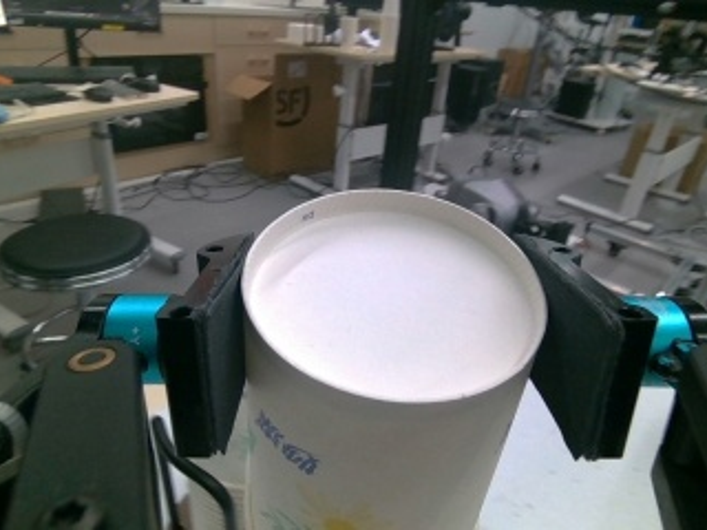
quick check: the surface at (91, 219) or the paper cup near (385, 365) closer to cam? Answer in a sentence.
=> Depth-wise, of the surface at (91, 219) and the paper cup near (385, 365), the nearer is the paper cup near (385, 365).
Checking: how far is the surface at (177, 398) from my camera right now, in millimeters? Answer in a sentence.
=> From the lens, the surface at (177, 398) is about 74mm away.
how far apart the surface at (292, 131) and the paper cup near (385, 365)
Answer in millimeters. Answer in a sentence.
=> The vector from the surface at (292, 131) to the paper cup near (385, 365) has a length of 2659mm.
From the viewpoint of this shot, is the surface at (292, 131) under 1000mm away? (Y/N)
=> N
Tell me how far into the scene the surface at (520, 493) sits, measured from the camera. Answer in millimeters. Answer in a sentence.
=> The distance between the lens and the surface at (520, 493) is 374mm.
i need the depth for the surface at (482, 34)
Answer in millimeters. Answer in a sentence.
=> The camera sees the surface at (482, 34) at a depth of 4055mm.
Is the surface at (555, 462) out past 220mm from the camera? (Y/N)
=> Y
